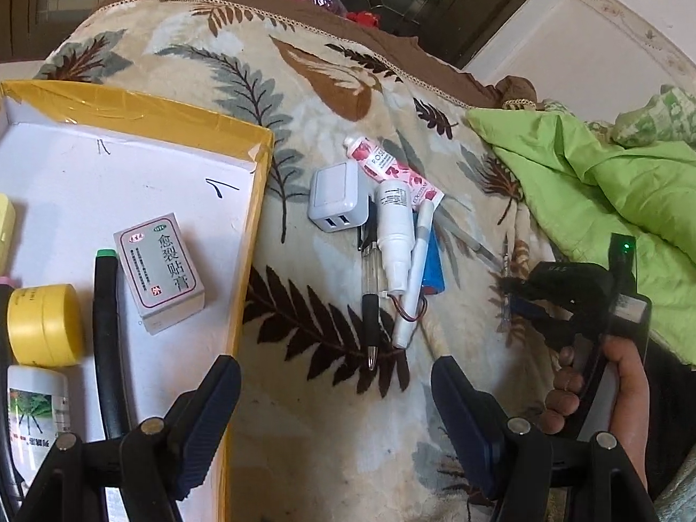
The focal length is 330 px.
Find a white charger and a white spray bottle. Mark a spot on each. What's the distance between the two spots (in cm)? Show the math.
White charger: pixel (337, 197), depth ≈ 22.0 cm
White spray bottle: pixel (395, 230), depth ≈ 24.0 cm
Offset across the image ≈ 4.8 cm
Depth offset = 24.0 − 22.0 = 2.0 cm
Distance = √(offset across the image² + depth offset²) = √(4.8² + 2.0²) = 5.2 cm
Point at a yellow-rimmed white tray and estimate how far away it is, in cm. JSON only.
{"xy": [253, 209], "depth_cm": 17.5}
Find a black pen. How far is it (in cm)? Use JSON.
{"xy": [371, 306], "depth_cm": 22.5}
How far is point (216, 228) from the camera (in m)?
0.192
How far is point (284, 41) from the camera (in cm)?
32.8
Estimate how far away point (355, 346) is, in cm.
21.3
